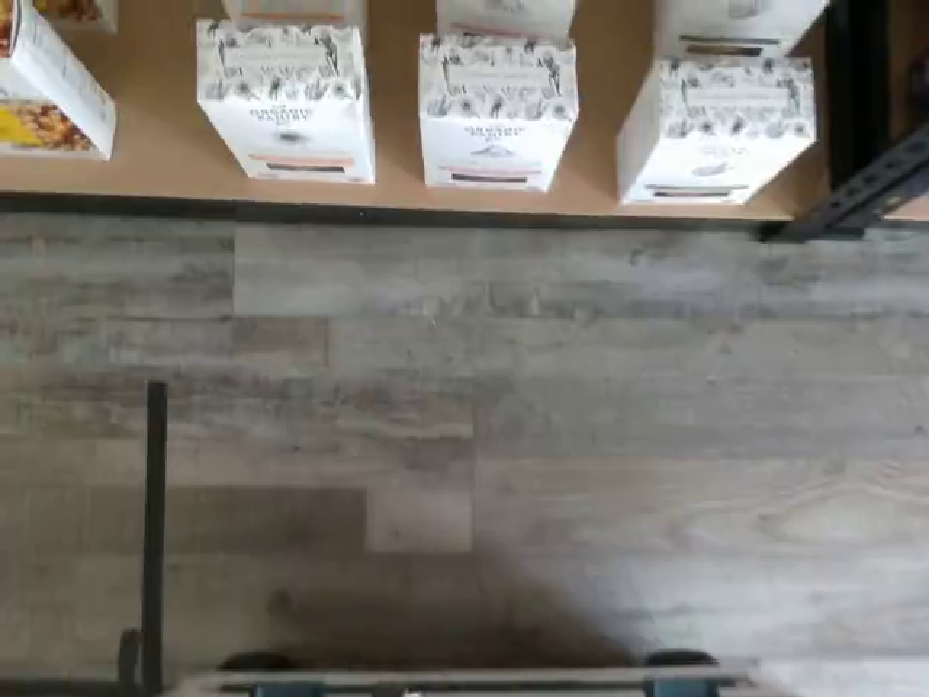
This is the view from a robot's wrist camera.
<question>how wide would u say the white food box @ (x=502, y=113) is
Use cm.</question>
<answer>Approx. 12.1 centimetres</answer>
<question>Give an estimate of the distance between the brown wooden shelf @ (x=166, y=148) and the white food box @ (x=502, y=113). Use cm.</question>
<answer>Approx. 36.1 centimetres</answer>
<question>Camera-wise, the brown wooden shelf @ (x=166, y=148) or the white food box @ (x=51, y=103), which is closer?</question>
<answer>The white food box</answer>
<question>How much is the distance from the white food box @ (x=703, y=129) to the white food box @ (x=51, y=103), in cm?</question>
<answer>Approx. 52.3 centimetres</answer>
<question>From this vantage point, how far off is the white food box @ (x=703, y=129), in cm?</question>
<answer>Approx. 67.5 centimetres</answer>
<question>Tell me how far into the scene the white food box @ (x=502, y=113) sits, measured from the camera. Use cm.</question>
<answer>Approx. 67.5 centimetres</answer>
